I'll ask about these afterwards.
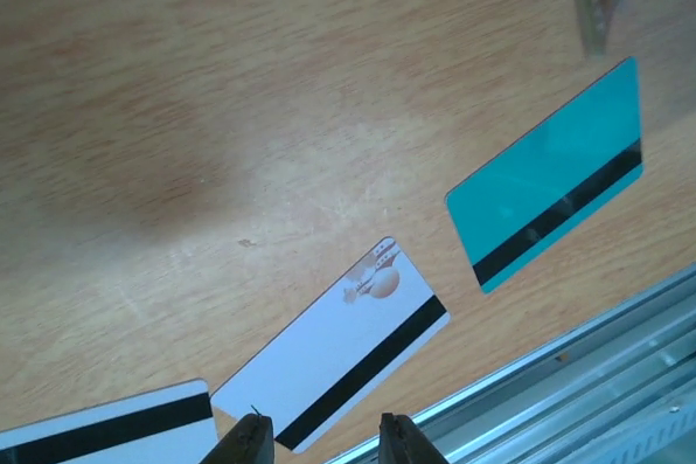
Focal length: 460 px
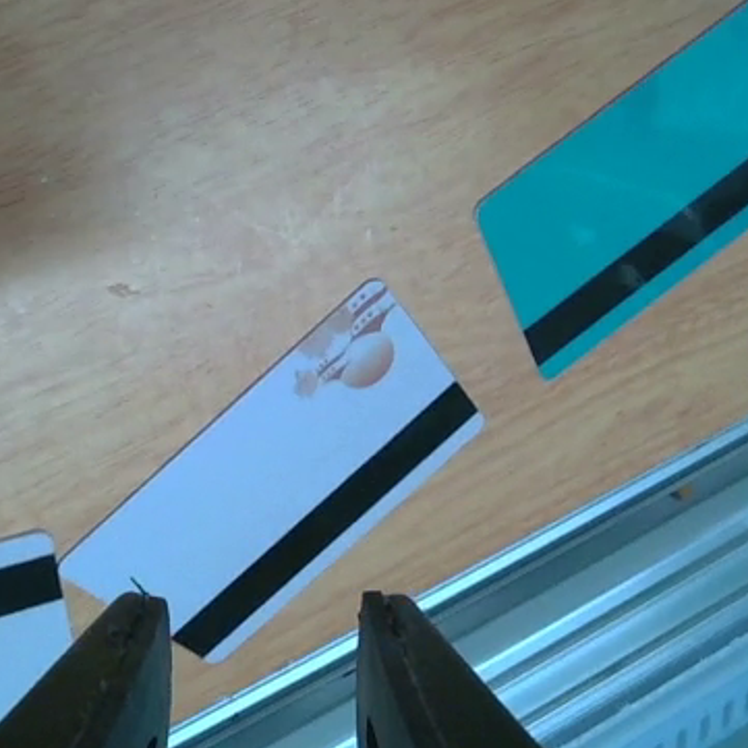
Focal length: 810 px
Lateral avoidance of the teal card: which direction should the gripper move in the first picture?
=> left
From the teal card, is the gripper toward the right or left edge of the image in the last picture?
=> left
